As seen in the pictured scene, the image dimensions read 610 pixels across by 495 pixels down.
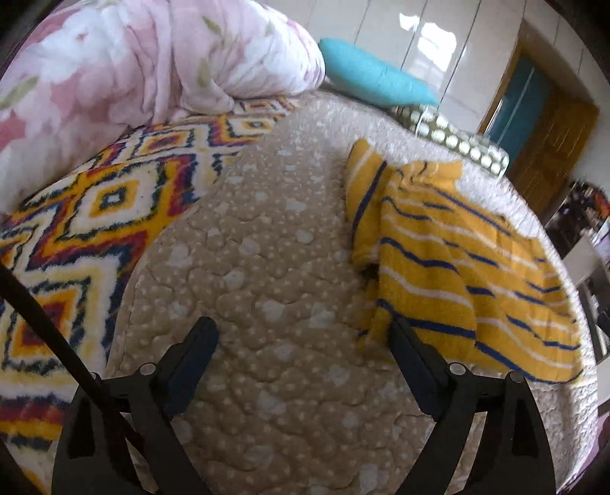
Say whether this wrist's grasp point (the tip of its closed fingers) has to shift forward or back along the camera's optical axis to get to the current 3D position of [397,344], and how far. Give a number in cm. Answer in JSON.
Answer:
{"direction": "back", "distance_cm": 3.1}

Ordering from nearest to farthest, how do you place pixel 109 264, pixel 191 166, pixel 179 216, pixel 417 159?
1. pixel 109 264
2. pixel 179 216
3. pixel 191 166
4. pixel 417 159

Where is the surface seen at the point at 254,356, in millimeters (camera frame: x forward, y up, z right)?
(108, -50, -24)

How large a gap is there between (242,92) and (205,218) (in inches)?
14.00

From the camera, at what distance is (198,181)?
0.623ft

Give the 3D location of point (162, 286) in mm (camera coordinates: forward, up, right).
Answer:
(117, -17, -80)

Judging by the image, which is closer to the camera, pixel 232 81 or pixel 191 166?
pixel 191 166

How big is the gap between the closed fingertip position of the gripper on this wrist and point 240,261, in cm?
5.1

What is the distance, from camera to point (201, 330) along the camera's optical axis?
0.09 metres

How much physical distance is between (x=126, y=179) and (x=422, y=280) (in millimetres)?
264

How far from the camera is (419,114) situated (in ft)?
1.76

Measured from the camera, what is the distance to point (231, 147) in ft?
0.81

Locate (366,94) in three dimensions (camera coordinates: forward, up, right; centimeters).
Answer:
(61.4, 52.5, 21.0)

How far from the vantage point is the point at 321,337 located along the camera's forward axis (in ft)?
0.41

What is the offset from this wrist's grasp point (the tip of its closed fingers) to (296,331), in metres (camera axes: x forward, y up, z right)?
(-0.008, -0.006, -0.003)

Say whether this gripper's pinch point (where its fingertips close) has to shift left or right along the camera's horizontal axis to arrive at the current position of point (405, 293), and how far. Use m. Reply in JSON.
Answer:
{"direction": "right", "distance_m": 0.061}

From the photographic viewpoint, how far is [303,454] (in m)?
0.08

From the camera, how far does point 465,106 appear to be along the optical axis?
1.42 m

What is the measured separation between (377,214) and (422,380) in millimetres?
133

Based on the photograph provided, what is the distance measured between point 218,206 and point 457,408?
18.3 cm

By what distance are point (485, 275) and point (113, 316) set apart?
26.7 centimetres

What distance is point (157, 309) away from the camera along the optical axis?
0.11 m

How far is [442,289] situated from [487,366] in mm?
75

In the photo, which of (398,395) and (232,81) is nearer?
(398,395)

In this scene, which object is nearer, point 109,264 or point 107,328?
point 107,328

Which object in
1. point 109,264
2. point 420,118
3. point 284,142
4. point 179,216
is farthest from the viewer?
point 420,118

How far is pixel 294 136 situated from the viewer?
0.30 metres
